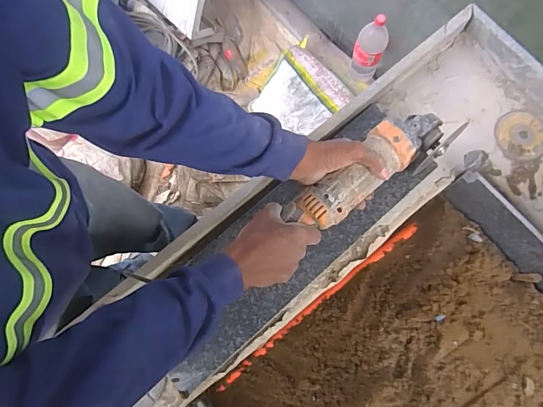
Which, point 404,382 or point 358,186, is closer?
point 358,186

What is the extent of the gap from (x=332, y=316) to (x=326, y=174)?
26.2 centimetres

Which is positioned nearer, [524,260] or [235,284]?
[235,284]

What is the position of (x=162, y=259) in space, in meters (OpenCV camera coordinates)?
(-0.160, 0.083, 0.582)

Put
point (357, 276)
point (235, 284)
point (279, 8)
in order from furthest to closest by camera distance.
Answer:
point (279, 8), point (357, 276), point (235, 284)

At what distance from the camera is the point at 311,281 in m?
0.59

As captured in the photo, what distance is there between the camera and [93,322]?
1.201 feet

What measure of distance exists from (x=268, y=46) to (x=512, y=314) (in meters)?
1.35

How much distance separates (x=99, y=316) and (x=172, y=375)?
0.750 feet

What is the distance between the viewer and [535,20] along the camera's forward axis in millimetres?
1512

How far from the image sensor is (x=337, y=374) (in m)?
0.64

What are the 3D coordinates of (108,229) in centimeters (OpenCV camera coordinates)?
(-29.1, 4.7, 71.0)

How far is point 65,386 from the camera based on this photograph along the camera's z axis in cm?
31.1

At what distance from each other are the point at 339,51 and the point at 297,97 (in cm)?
22.2

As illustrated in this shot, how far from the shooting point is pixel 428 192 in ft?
2.09

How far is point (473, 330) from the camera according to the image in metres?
0.65

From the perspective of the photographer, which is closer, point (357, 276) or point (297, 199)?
point (297, 199)

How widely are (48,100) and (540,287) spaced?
0.73 meters

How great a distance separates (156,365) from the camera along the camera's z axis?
37.2 cm

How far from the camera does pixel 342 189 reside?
1.757 feet

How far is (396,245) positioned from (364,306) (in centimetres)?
12.8

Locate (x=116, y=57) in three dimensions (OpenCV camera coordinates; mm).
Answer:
(-135, -128, 345)

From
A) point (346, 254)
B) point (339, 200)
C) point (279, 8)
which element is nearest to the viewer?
point (339, 200)
